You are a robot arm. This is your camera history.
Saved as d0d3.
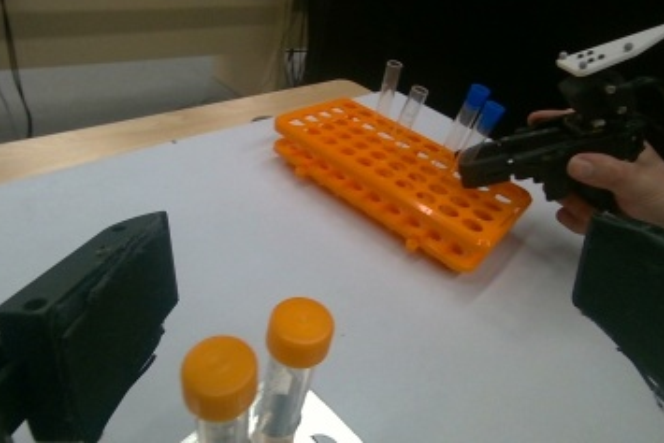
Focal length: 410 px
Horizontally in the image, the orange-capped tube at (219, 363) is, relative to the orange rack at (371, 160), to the left.
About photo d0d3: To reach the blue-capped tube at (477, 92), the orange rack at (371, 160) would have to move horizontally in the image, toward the right.
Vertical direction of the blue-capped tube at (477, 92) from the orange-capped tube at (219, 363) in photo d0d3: up
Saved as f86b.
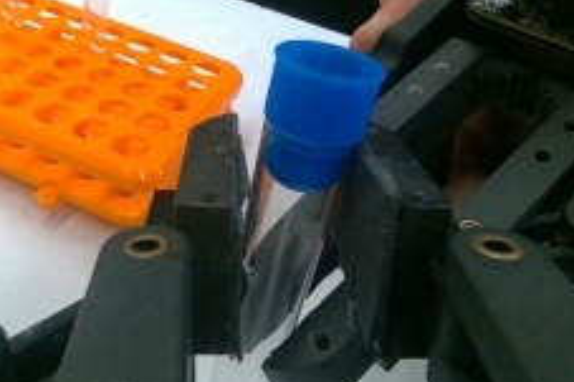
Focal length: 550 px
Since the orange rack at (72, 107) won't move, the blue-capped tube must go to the left in the image to meet it.
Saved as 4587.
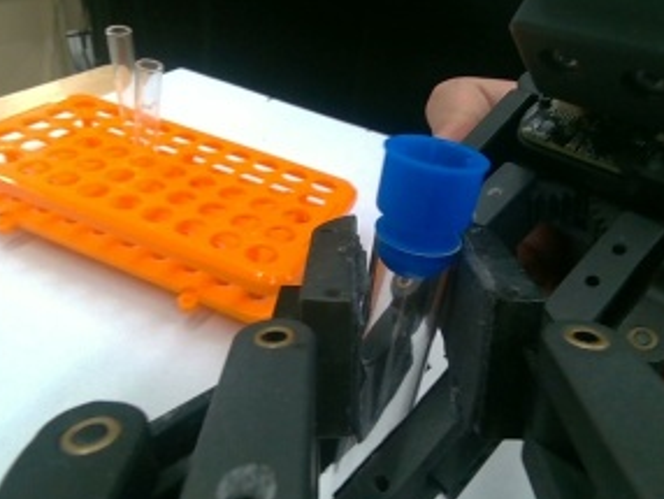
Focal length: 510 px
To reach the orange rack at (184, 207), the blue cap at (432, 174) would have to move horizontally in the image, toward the left.
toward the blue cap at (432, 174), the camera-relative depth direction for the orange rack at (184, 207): closer
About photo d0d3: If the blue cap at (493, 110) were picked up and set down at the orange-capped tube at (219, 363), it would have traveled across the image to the left.
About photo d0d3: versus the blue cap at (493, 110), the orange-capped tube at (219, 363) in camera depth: closer
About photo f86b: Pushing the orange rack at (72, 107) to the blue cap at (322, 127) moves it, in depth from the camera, closer
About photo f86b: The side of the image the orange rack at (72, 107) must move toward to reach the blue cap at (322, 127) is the right.
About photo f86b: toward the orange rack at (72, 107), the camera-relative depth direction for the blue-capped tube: farther
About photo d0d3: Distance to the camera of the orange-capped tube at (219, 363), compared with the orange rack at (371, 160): closer.
